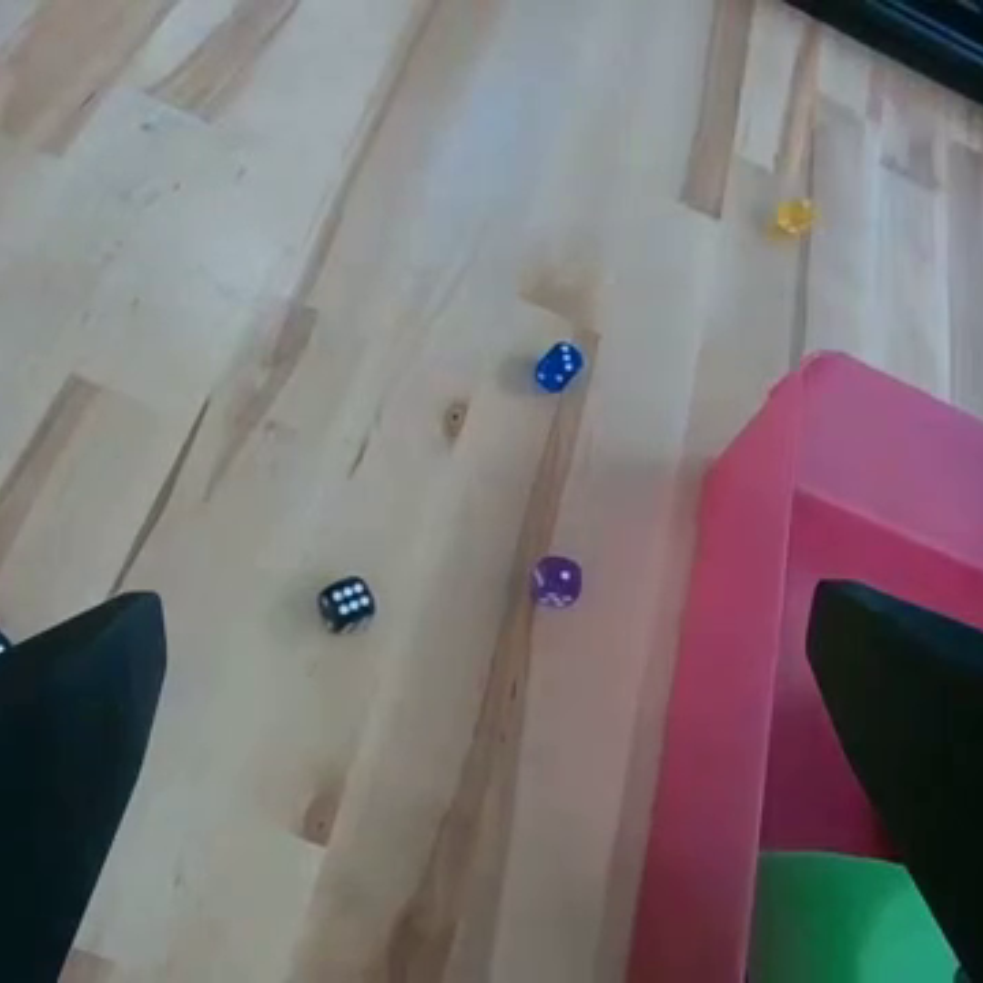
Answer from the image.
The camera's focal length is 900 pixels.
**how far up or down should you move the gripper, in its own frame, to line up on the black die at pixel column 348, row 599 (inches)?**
Down: 2.9in

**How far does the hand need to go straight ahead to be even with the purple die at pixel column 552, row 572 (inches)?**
Approximately 7.1in

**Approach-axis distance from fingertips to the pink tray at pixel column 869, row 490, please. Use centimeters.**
Approximately 23.7cm

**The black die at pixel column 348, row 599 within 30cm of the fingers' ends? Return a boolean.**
True

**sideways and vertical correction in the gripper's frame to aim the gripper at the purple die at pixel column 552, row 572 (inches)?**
Right: 1.3in and down: 3.0in

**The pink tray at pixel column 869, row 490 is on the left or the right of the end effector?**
Right

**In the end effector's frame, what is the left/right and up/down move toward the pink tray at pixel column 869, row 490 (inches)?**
Right: 6.6in and down: 2.7in

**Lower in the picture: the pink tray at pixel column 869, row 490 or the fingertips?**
The fingertips

